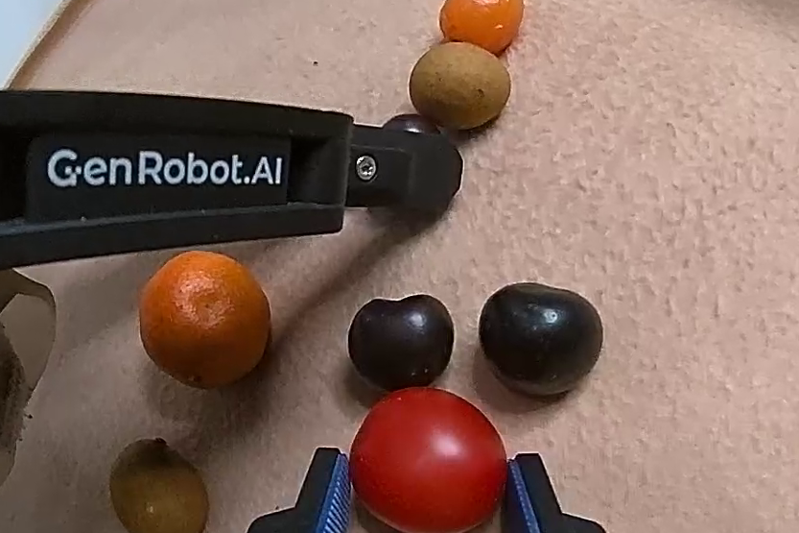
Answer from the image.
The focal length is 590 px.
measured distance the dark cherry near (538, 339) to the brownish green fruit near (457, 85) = 0.072 m
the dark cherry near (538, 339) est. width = 0.026 m
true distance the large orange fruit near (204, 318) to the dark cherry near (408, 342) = 0.054 m
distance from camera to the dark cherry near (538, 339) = 0.119 m
